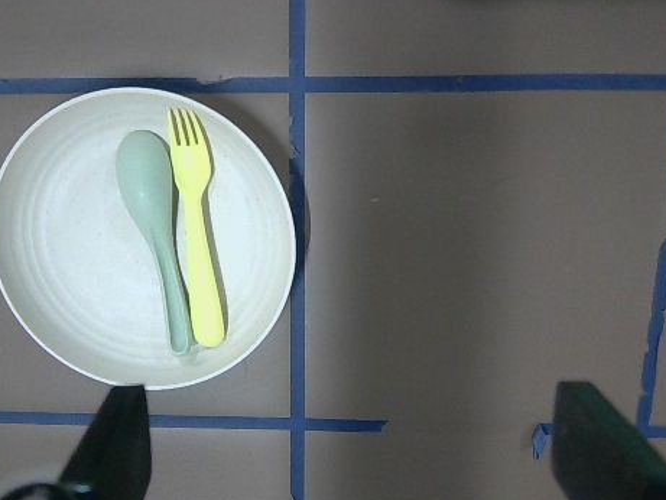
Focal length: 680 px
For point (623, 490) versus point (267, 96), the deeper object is point (267, 96).
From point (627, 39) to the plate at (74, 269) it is 38cm.
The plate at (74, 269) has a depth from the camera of 45cm.
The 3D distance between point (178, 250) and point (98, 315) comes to 7cm.
